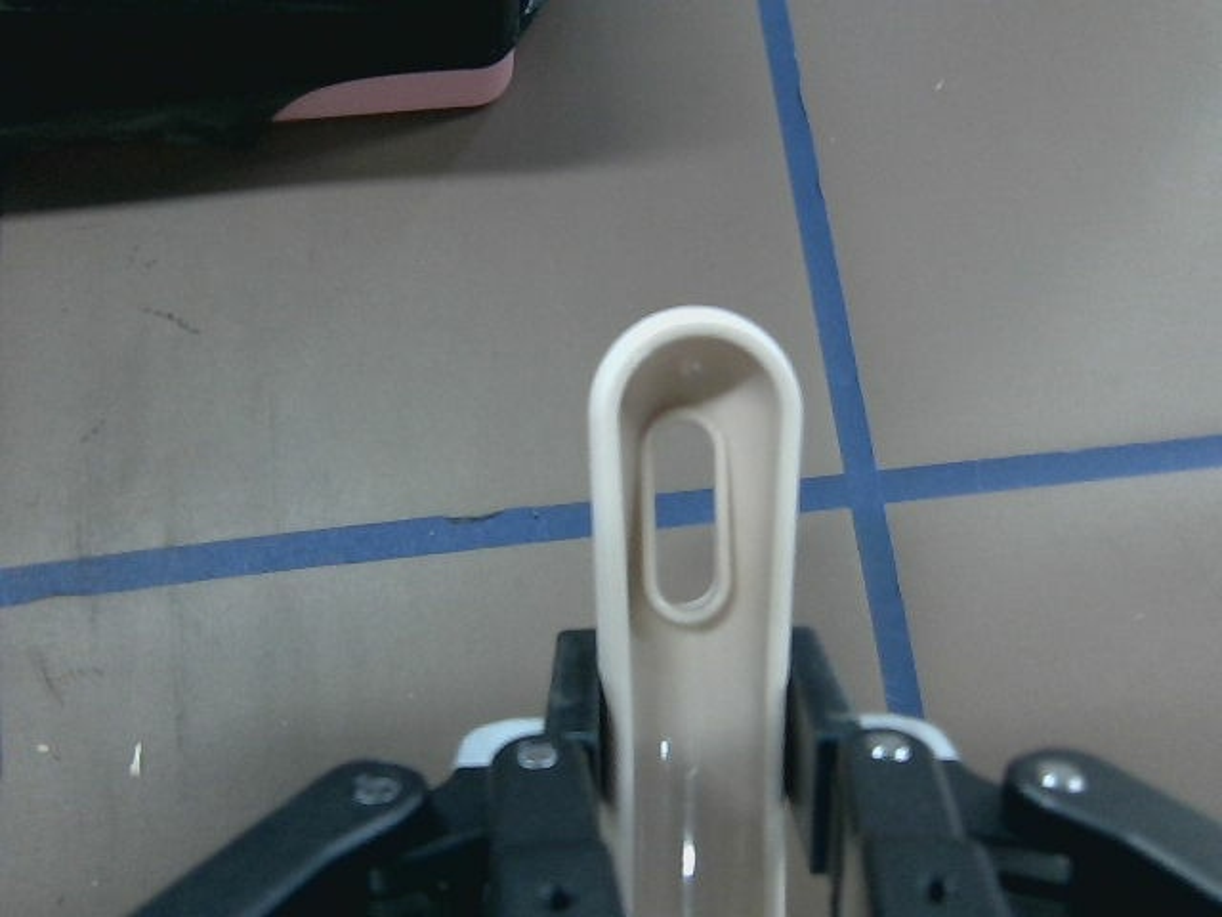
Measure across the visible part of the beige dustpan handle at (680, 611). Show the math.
Actual size ≈ 3.1 cm
Opposite edges: (598, 611), (789, 611)
Apparent size = 789 - 598 = 191 px
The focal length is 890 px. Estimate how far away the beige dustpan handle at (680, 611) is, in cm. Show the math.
Distance from the camera = focal length * actual size / apparent size = 890 * 3.1 / 191 = 14.4 cm
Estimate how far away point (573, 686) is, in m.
0.132
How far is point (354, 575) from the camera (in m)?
0.238
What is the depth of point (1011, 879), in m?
0.097
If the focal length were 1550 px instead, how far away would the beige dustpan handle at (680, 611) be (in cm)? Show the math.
Distance from the camera = focal length * actual size / apparent size = 1550 * 3.1 / 191 = 25.2 cm
